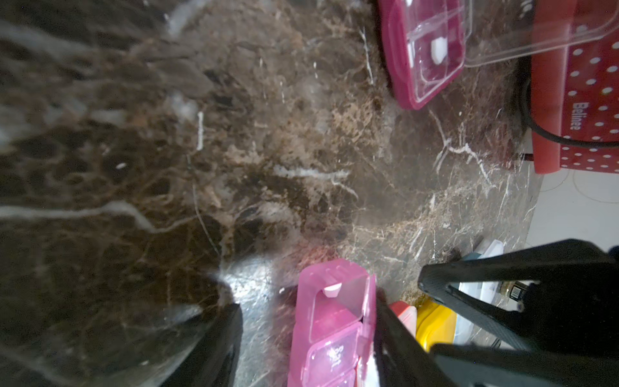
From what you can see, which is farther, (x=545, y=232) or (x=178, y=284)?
(x=545, y=232)

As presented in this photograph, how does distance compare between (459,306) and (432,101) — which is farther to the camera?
(432,101)

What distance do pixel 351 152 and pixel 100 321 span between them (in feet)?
0.402

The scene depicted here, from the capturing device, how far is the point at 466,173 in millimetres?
226

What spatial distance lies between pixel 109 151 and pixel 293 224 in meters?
0.073

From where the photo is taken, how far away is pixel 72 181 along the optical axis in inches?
2.40

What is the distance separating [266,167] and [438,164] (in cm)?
16.1

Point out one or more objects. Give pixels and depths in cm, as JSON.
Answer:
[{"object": "magenta pillbox", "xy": [426, 50], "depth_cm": 13.3}, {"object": "pink strip pillbox", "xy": [331, 321], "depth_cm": 10.8}]

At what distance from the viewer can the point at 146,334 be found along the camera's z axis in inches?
3.13

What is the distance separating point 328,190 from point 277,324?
0.236 feet

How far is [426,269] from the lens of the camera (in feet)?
0.440

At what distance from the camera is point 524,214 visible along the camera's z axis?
0.449 m

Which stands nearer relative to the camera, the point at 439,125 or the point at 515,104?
the point at 439,125

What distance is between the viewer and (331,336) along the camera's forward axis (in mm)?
103

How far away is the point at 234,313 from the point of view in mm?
85

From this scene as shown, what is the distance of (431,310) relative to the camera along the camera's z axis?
214mm

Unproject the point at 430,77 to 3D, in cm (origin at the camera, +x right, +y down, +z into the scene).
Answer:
(7.6, -6.7, 13.3)

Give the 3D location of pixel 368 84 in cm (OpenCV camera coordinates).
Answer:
(3.5, -5.7, 12.1)
